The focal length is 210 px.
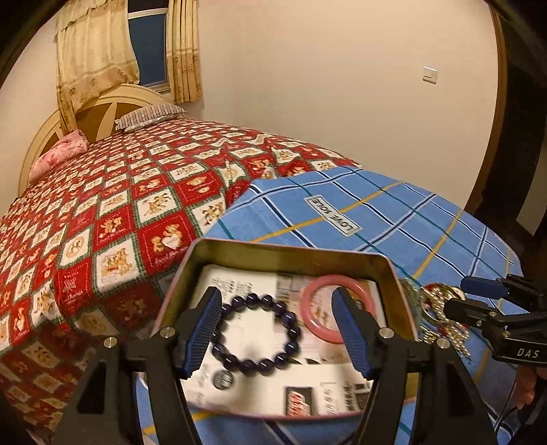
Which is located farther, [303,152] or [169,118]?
[169,118]

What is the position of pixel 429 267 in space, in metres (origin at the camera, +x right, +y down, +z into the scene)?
(0.221, 0.045, 0.240)

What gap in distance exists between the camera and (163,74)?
4.602 feet

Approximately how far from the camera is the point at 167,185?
1.302ft

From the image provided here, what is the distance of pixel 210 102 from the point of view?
1917mm

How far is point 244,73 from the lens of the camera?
1691 mm

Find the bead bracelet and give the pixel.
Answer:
[257,334]

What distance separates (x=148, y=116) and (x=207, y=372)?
188.2 centimetres

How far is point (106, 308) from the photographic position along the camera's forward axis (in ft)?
0.768

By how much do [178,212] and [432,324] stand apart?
411mm

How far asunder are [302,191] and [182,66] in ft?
6.912

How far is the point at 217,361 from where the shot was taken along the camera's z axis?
0.148 metres

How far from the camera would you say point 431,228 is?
30.1 cm

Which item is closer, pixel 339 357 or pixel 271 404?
pixel 271 404

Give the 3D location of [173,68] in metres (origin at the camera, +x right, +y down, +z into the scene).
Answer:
(-0.990, -1.620, 1.369)

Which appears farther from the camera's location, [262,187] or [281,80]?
[281,80]

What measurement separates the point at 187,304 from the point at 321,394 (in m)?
0.145

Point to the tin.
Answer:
[290,255]

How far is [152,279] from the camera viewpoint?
0.271m
